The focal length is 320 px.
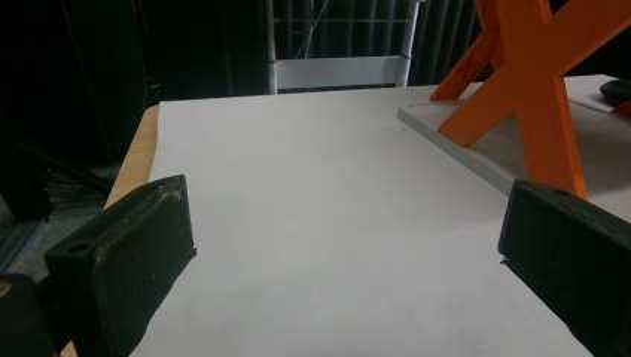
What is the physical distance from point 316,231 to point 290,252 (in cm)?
2.3

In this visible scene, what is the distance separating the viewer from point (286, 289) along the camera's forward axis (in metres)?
0.162

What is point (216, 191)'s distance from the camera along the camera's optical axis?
236 millimetres

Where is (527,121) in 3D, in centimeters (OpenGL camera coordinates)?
(14.0, 3.8, -21.2)

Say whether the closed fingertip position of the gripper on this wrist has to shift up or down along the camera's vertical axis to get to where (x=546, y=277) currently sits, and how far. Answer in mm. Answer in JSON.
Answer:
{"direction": "down", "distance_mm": 17}

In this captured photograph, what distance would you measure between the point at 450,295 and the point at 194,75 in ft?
5.495

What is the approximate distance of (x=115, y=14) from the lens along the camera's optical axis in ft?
3.795

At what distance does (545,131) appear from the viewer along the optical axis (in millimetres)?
202

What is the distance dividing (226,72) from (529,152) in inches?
62.97

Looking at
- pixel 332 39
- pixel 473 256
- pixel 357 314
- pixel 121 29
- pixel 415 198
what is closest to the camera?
pixel 357 314

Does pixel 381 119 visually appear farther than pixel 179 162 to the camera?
Yes

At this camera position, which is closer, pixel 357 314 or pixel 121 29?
pixel 357 314

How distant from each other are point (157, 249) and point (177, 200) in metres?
0.014

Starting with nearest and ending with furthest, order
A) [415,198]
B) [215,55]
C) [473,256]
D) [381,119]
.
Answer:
[473,256]
[415,198]
[381,119]
[215,55]

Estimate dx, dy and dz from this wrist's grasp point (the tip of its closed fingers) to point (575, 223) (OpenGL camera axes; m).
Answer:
(0.048, -0.003, 0.042)

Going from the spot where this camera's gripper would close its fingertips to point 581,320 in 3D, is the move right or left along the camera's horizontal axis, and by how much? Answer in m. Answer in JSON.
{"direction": "right", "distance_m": 0.049}

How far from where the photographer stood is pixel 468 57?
36.4 cm

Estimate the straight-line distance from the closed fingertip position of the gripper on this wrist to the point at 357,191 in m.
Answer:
0.127

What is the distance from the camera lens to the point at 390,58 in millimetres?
1798

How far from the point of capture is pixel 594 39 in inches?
6.73

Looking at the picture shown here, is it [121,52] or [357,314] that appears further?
[121,52]

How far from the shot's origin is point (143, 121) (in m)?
0.391

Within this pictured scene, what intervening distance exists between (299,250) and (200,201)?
3.35 inches

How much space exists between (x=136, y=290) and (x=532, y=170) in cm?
23.5

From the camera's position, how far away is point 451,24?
2.082 m

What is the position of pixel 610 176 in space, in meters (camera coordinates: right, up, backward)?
(0.229, 0.002, -0.249)

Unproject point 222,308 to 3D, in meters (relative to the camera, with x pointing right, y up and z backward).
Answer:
(-0.044, -0.061, -0.152)
